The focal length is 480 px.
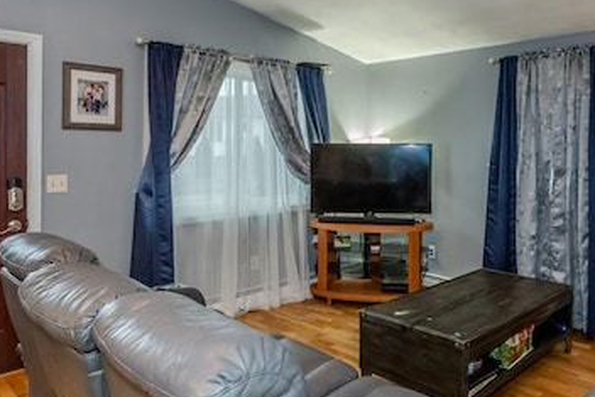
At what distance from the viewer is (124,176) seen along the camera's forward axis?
142 inches

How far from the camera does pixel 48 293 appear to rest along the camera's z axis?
4.78 ft

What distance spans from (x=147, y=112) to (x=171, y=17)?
73 cm

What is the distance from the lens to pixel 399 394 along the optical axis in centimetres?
172

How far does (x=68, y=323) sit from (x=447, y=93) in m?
3.68

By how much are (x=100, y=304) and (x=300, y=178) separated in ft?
10.3

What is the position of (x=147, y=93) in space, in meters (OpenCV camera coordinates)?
(-1.03, -0.76, 3.60)

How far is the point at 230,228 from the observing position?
13.3 feet

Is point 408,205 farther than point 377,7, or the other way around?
point 408,205

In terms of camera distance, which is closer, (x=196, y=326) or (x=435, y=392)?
(x=196, y=326)

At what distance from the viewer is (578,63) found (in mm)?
3184

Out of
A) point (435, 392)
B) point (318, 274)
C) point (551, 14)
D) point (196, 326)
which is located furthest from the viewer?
point (318, 274)

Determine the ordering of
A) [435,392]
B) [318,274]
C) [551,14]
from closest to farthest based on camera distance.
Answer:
[435,392] → [551,14] → [318,274]

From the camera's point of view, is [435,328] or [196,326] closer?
[196,326]

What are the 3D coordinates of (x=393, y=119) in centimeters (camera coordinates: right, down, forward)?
(97, -80, 470)

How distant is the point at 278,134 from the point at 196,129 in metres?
0.72

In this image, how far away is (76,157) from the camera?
3413 mm

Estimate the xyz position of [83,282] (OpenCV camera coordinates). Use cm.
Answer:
(-55, 21, 144)

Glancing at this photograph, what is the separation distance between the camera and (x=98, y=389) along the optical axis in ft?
4.31

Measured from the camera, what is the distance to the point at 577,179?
327 cm

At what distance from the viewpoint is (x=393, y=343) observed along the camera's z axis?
8.30 ft

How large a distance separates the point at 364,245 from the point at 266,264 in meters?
0.92

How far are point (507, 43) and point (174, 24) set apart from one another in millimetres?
2636
